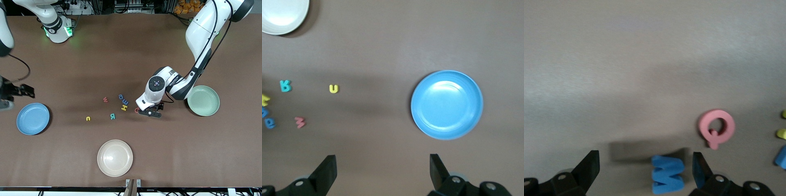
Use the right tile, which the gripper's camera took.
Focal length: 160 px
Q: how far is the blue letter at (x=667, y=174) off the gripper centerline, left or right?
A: 2.1 centimeters right
